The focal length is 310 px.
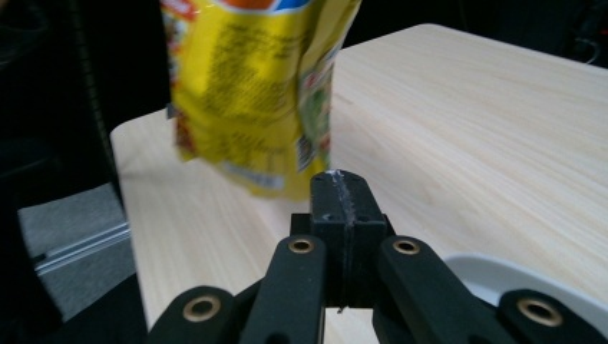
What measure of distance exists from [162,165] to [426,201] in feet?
0.93

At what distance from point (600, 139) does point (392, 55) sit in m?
0.30

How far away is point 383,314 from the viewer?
2.77 inches

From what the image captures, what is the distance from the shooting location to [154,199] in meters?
0.32

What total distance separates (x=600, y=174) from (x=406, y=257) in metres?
0.32

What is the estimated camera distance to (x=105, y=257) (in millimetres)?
1126

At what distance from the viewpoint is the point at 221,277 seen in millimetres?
240

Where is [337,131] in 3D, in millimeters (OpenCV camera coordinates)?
(41, -49, 367)

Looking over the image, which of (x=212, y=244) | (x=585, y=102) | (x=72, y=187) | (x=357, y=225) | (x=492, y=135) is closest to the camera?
(x=357, y=225)

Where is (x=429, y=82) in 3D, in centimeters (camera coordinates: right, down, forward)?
(17.7, -12.6, 43.2)

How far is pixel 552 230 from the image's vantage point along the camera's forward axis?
9.41 inches

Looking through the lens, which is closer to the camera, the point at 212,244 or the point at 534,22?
the point at 212,244

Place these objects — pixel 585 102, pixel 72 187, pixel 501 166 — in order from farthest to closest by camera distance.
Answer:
pixel 72 187
pixel 585 102
pixel 501 166

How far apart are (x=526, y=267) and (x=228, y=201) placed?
24.8 centimetres

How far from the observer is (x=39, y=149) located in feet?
1.09

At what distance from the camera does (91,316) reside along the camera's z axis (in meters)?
0.31

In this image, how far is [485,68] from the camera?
446 mm

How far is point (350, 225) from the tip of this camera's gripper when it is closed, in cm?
3.5

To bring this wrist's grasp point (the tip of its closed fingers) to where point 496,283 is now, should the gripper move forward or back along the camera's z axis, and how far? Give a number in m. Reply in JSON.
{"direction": "forward", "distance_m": 0.101}

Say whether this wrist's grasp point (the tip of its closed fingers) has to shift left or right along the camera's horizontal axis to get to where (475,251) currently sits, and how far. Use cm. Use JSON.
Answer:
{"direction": "right", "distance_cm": 12.0}

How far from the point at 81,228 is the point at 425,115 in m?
1.38

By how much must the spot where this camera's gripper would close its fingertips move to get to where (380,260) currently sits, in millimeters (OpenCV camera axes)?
(9, 12, -42)

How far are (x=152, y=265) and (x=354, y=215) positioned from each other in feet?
0.76

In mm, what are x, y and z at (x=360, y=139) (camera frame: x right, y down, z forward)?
(65, -37, 350)

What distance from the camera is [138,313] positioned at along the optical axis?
0.30 metres

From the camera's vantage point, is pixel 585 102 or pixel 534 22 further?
pixel 534 22
